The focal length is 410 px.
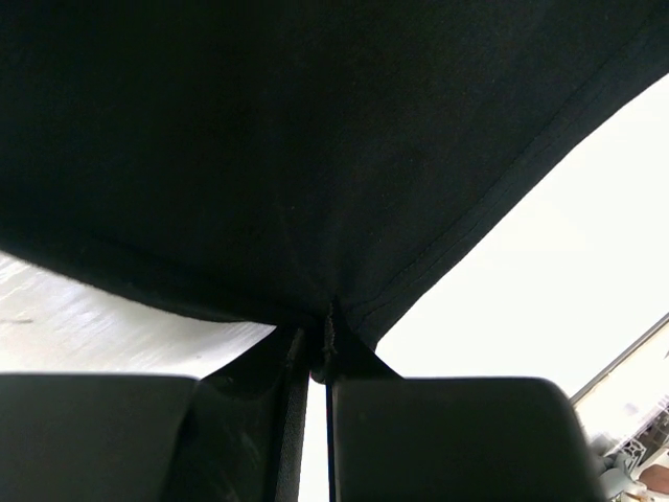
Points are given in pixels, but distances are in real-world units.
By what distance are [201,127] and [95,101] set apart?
2.3 cm

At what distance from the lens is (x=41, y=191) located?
0.301ft

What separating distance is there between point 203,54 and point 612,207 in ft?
0.77

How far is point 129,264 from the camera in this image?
108 mm

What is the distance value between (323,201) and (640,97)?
16.3cm

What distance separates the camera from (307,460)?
5.9 centimetres

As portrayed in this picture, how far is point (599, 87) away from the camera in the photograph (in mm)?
167

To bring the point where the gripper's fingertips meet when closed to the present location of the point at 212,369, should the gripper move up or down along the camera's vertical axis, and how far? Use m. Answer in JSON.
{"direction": "down", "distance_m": 0.024}

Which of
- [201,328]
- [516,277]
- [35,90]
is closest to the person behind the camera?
[35,90]

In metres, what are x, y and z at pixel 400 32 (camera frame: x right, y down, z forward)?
(0.018, -0.062, 0.113)

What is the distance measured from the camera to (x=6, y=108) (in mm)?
81

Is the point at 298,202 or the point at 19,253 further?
the point at 298,202

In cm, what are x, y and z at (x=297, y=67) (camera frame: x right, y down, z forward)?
(-1.0, -4.8, 10.5)

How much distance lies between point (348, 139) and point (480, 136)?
2.21 inches

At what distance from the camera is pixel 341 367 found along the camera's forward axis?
8.2 cm

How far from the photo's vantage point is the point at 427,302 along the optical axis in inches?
7.37

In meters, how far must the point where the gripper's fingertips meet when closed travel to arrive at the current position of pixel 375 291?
0.03

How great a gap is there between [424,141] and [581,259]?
16.9 centimetres

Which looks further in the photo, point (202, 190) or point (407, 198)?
point (407, 198)

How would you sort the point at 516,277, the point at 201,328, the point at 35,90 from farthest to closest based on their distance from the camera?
the point at 516,277 > the point at 201,328 > the point at 35,90

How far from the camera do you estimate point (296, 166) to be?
12.0cm

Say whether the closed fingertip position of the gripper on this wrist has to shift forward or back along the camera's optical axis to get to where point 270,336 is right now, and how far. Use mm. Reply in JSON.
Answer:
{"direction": "back", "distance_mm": 47}

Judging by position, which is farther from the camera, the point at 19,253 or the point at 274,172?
the point at 274,172

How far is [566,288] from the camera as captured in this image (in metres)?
0.26

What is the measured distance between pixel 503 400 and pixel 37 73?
0.10 m

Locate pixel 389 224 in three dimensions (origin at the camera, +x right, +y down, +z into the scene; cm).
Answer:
(2.0, -1.1, 14.8)

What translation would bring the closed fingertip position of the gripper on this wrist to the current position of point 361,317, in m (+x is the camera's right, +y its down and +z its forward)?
(0.017, 0.009, 0.018)
